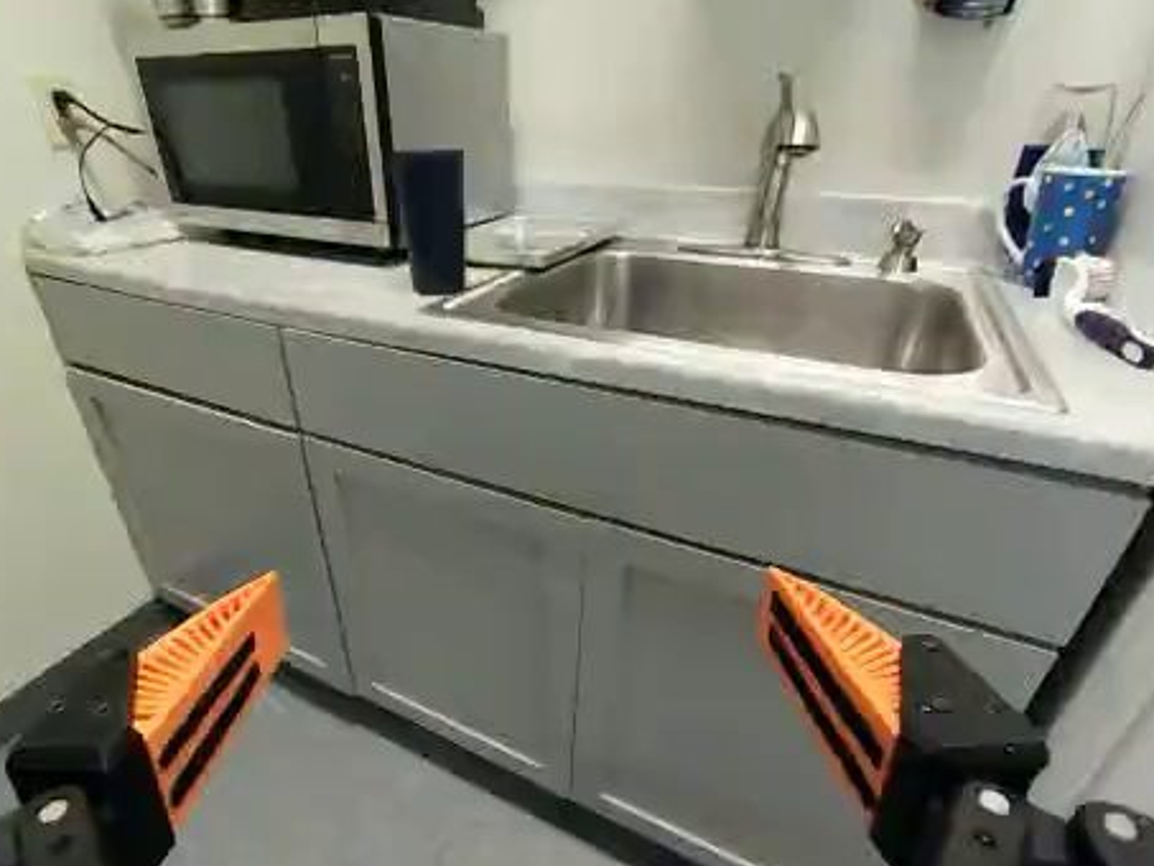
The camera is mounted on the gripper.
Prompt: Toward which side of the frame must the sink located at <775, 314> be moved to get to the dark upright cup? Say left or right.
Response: Left.

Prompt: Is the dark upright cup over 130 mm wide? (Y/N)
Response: N.

